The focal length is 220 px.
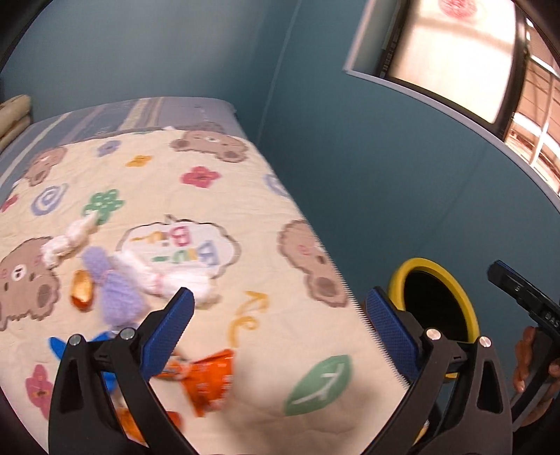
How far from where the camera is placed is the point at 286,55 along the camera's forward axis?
1.182m

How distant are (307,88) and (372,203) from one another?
77.0 cm

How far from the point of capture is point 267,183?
493 millimetres

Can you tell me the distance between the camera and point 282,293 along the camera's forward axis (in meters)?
0.292

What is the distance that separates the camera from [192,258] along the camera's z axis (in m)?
0.301

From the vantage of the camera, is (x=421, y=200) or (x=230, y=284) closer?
(x=230, y=284)

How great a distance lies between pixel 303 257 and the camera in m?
0.351

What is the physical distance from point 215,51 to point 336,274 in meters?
1.564

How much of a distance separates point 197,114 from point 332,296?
3.376ft

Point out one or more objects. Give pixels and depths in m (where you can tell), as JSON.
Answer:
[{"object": "blue scrap", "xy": [58, 344]}, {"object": "bear-print quilt", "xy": [217, 195], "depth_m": 0.413}, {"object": "orange wrapper", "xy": [209, 381], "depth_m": 0.159}, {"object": "gold wrapper", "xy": [82, 290]}, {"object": "window", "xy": [451, 52]}, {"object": "purple crumpled wad", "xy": [112, 286], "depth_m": 0.206}]

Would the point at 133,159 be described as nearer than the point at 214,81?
Yes

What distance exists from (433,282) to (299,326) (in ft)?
1.166

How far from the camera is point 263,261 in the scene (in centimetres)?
32.8

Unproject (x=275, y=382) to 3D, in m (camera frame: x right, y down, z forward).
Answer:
(-0.006, 0.176, 0.197)

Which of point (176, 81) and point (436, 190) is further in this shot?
point (176, 81)

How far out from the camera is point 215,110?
1.021m

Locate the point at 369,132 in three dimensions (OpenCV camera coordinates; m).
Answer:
(0.326, -0.347, 0.690)

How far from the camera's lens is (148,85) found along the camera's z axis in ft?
3.409
